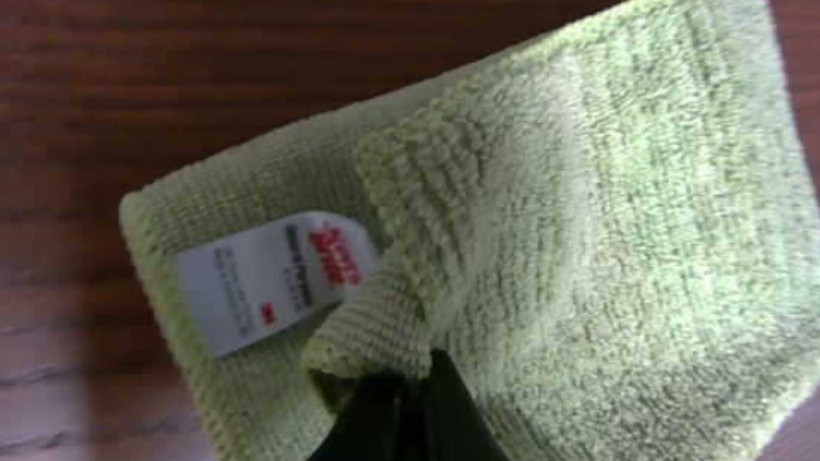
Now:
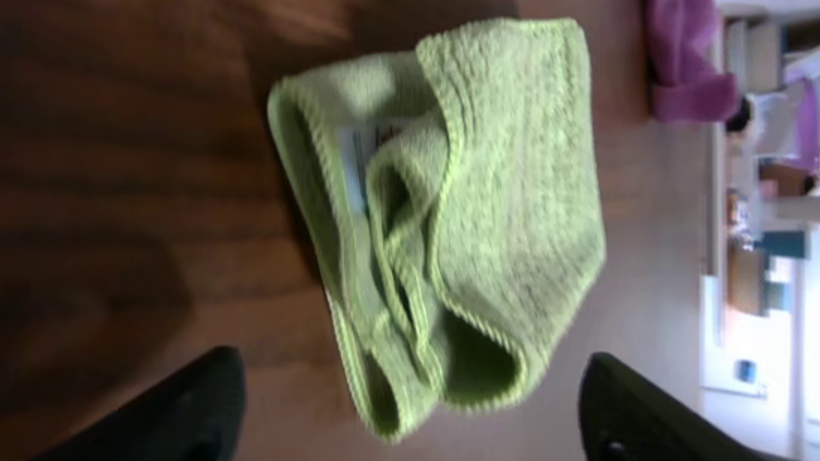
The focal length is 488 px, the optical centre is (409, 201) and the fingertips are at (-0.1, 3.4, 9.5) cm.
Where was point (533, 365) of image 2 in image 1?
out of view
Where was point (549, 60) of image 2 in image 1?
[652, 60]
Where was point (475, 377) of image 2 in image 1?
out of view
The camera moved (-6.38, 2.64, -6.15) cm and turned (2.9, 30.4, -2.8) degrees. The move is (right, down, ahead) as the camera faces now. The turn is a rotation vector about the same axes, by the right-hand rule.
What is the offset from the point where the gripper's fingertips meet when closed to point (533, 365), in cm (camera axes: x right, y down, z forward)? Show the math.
Match in image 1: out of view, so can't triangulate
Estimated depth: about 14.8 cm
Right of the camera = (x - centre x) * depth / focal length = (533 - 409) * 14.8 / 488 = 3.8 cm
Down from the camera = (y - centre y) * depth / focal length = (365 - 201) * 14.8 / 488 = 5.0 cm
Offset = (right, down, depth) - fingertips = (3.8, 5.0, 14.8) - (-0.1, 3.4, 9.5) = (3.9, 1.6, 5.3) cm
Would the fingertips close on that exact spot? no
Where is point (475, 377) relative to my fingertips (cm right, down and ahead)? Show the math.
Match in image 1: out of view, so can't triangulate
Estimated depth: about 14.7 cm
Right of the camera = (x - centre x) * depth / focal length = (475 - 409) * 14.7 / 488 = 2.0 cm
Down from the camera = (y - centre y) * depth / focal length = (377 - 201) * 14.7 / 488 = 5.3 cm
Offset = (right, down, depth) - fingertips = (2.0, 5.3, 14.7) - (-0.1, 3.4, 9.5) = (2.1, 1.9, 5.2) cm
Would the fingertips close on that exact spot? no
